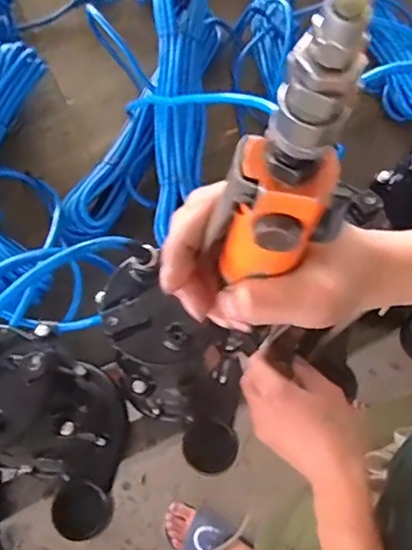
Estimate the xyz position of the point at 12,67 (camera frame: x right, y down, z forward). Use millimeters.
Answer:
(-224, -240, 636)

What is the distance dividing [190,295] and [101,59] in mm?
553

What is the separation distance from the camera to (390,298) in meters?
0.301

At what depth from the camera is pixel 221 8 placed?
2.731ft

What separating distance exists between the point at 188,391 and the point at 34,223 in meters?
0.293

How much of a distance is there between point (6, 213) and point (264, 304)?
0.494 metres

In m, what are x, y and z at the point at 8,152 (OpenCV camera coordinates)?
(-0.252, -0.155, 0.696)

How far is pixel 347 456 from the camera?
16.87 inches

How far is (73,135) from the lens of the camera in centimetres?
70.9

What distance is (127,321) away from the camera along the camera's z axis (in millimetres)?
361

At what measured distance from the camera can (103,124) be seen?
70.8cm

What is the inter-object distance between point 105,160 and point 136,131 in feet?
0.160

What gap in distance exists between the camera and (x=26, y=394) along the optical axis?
351 millimetres

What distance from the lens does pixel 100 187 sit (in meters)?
0.615

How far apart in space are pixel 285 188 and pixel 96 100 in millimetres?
577

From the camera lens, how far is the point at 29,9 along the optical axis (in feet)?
2.679

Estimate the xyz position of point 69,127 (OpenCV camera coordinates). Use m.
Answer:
(-0.177, -0.191, 0.709)
